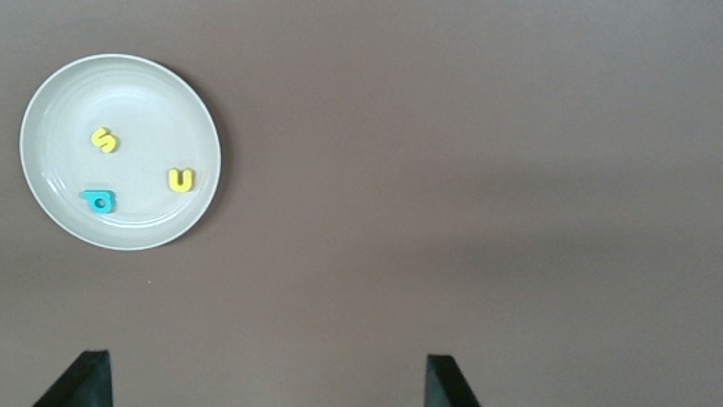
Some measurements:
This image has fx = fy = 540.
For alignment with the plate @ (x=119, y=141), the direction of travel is left.
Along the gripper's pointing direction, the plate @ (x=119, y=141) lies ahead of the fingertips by 389 mm.
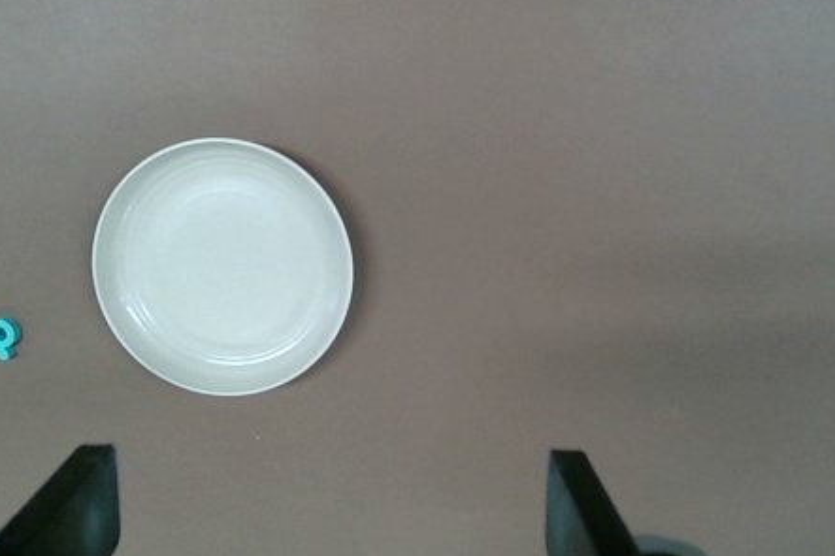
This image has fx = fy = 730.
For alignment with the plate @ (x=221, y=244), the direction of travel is left.
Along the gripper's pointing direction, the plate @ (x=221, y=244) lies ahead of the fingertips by 401 mm.
